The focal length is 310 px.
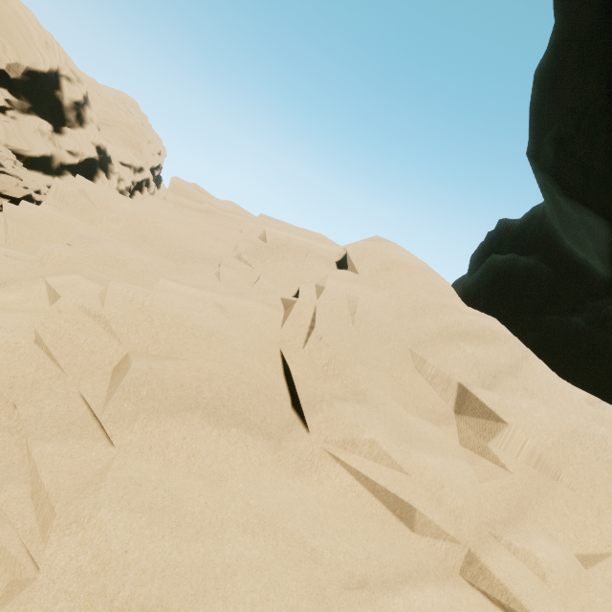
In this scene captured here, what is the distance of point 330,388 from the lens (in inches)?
102

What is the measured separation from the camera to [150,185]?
45.2 metres

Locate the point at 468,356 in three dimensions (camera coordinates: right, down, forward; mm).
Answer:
(1861, 576, 3514)

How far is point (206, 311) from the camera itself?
9.49 feet

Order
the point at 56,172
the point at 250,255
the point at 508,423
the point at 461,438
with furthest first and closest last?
the point at 56,172
the point at 250,255
the point at 461,438
the point at 508,423

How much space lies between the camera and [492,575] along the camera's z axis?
2039 millimetres

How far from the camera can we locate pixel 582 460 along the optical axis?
105 inches

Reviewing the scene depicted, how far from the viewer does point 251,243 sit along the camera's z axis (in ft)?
15.9

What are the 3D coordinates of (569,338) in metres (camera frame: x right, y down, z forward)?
(8.06, 1.01, 9.36)

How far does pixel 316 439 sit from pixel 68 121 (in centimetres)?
3755

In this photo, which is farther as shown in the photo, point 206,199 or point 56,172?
point 56,172

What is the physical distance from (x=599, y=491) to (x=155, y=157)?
61259mm

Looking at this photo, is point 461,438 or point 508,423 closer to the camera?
point 508,423

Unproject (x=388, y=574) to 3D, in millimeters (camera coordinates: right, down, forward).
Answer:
(486, 1575, 1797)

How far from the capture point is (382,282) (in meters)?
4.07

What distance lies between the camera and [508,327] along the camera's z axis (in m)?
11.1

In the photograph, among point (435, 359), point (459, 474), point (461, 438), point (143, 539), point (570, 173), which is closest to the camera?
point (143, 539)

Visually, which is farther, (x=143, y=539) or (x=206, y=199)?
(x=206, y=199)

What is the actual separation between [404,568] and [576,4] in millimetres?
13832

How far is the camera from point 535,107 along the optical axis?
995cm

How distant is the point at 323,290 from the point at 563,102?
10.4 m

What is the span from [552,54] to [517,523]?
41.8 feet

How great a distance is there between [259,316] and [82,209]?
4150mm
